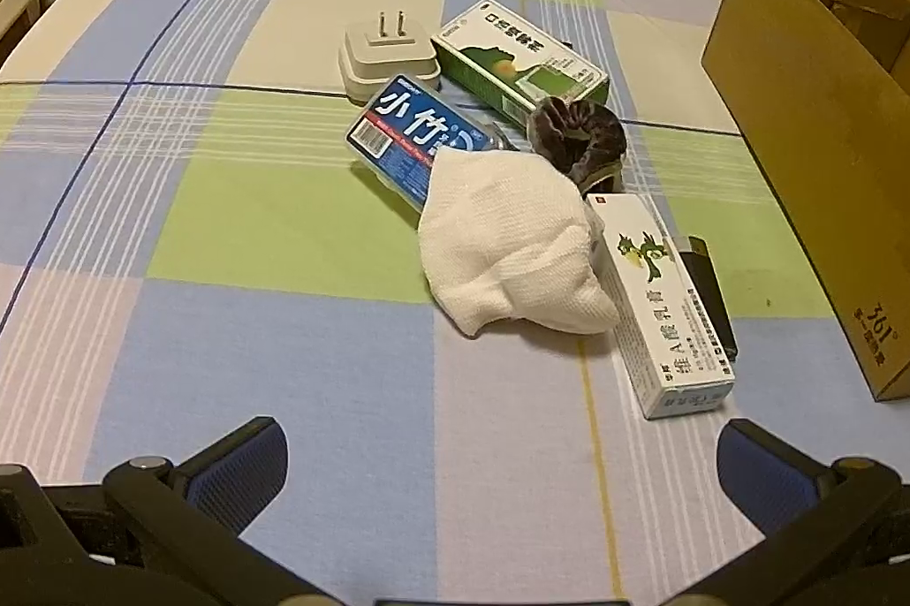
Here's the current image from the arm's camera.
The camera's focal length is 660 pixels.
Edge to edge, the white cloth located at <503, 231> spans 81 millimetres.
